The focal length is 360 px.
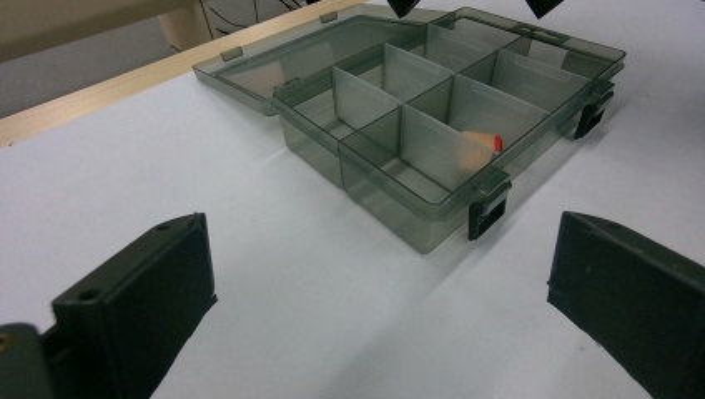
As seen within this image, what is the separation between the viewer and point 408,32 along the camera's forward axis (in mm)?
273

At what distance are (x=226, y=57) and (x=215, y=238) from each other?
206mm

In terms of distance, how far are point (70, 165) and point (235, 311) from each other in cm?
18.1

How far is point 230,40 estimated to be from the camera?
0.430 metres

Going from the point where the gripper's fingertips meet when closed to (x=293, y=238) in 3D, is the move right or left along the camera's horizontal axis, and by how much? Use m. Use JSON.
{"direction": "left", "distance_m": 0.042}

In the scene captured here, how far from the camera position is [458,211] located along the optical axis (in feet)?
0.550

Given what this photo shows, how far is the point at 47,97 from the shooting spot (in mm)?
1633

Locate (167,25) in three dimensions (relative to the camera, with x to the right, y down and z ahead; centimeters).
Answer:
(-94.5, -88.9, 182.8)

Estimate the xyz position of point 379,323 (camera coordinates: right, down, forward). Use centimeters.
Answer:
(1.3, 5.6, 16.4)

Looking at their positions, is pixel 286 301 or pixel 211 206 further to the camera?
pixel 211 206

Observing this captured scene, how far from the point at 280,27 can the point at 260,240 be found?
347 mm

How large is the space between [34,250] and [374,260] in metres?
0.191

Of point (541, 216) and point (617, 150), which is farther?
point (617, 150)

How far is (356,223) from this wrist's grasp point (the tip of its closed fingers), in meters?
0.091

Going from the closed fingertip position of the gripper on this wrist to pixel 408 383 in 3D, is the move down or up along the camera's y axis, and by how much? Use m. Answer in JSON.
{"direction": "down", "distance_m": 0.067}

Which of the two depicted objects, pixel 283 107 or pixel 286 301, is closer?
pixel 286 301

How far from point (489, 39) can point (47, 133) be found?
1.169ft

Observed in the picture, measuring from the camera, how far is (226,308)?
17.2cm

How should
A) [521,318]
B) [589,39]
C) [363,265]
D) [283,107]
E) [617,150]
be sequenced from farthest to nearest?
[589,39] > [617,150] > [283,107] > [363,265] > [521,318]

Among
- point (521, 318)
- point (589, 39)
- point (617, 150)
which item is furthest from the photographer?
point (589, 39)

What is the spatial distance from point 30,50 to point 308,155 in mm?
1541

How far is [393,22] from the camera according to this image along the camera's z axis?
0.393 metres

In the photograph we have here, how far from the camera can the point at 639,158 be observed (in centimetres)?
22.9

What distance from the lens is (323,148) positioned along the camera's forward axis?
207 mm

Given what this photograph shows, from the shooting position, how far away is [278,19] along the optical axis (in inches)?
18.49

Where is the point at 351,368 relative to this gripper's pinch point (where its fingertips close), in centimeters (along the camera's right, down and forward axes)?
(-1.0, 6.3, 3.8)

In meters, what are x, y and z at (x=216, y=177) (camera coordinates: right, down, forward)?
(-0.089, -0.015, 0.236)
